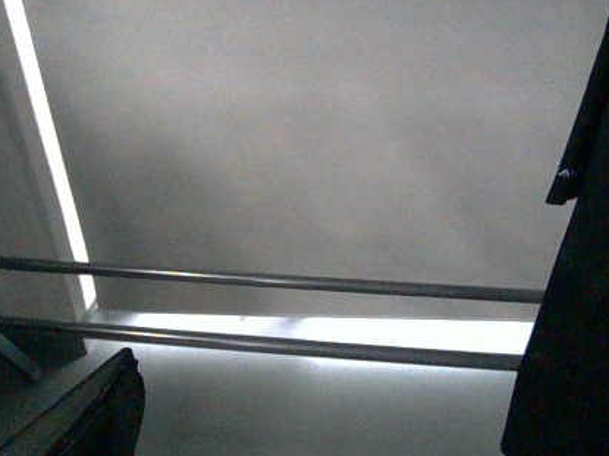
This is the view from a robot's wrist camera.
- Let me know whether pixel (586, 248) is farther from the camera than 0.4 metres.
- yes
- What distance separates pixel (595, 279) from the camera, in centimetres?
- around 69 centimetres
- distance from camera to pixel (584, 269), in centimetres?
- around 70 centimetres
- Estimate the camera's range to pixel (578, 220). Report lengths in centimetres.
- around 70 centimetres
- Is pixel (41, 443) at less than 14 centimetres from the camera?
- yes
